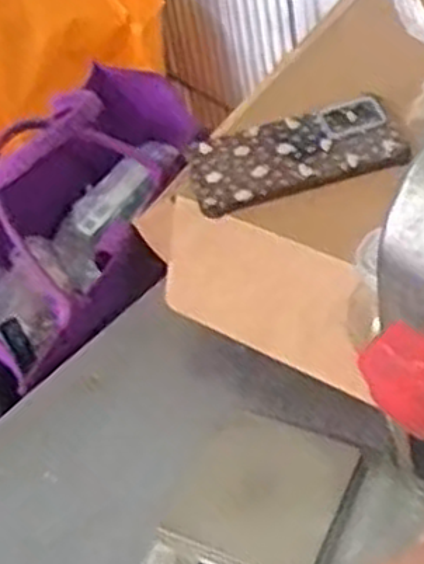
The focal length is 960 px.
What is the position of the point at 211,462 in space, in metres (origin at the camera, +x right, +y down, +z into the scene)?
(0.001, 0.119, 0.668)

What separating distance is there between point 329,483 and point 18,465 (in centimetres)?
22.1

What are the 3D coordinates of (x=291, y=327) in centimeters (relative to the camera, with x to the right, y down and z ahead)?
(6.0, 3.3, 72.3)

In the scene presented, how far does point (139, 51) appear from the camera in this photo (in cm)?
123.0

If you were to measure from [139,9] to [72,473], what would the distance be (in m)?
0.674

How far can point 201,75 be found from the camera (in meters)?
1.331

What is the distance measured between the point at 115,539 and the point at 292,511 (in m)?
0.132

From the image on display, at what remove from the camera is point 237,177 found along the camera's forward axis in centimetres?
73.7

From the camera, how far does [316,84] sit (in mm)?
862

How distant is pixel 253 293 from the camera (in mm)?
730

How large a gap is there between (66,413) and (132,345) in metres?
0.067

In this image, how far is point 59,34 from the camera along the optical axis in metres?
1.168

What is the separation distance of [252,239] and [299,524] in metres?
0.209

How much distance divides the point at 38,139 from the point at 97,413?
22.9 cm

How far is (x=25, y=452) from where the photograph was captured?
2.339 ft

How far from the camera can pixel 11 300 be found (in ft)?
3.225

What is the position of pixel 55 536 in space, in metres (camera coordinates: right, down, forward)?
(-0.106, 0.173, 0.700)

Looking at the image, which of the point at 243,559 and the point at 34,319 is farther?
the point at 34,319

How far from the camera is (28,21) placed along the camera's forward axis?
1.136 m
